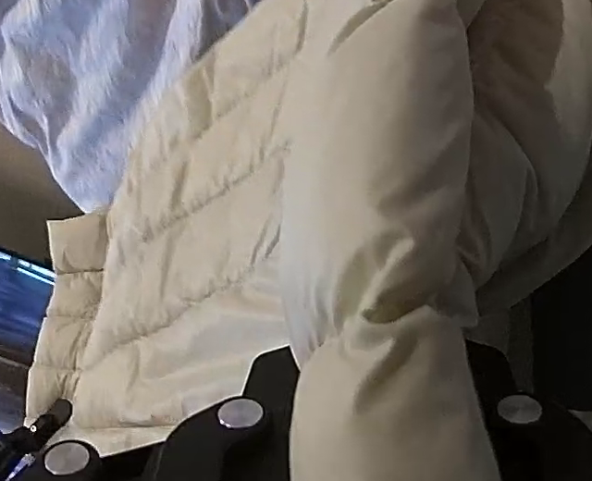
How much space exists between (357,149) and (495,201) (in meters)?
0.03

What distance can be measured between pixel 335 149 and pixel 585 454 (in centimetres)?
5.7

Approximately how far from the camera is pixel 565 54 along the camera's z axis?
3.91 inches

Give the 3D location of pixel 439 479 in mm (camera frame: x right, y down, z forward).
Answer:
(16, 29, 62)

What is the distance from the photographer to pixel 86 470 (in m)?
0.07

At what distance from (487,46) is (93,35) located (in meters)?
0.54

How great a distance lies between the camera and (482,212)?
3.74 inches

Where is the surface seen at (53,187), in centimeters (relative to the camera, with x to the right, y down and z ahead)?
(-53.2, -10.0, 117.4)

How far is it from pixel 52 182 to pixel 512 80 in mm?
1204

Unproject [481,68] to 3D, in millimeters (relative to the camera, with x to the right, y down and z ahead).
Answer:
(34, -31, 98)

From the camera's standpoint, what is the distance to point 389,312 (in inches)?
3.00

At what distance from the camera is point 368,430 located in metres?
0.07

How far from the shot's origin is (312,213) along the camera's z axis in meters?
0.08

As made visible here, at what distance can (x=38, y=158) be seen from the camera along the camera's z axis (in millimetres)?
1077

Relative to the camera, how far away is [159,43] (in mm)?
535

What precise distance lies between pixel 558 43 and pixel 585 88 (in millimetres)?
11

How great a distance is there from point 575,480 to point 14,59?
2.350ft

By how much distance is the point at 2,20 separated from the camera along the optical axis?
1.919ft
